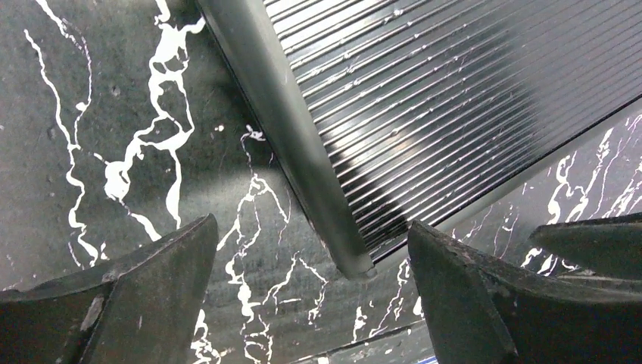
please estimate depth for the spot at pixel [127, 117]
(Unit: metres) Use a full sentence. From the lens, the spot at pixel [127, 117] is about 0.152m away.
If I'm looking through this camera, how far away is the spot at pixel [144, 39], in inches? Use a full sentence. The distance from the camera to the spot at pixel [144, 39] is 5.6in.
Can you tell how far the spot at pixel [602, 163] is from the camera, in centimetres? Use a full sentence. The spot at pixel [602, 163] appears at a camera distance of 32.1cm.
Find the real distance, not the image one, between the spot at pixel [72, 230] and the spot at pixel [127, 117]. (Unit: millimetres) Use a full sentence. The real-world distance between the spot at pixel [72, 230] and the spot at pixel [127, 117] is approximately 68mm.
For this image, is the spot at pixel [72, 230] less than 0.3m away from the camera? Yep.
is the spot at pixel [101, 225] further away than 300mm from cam Nope.
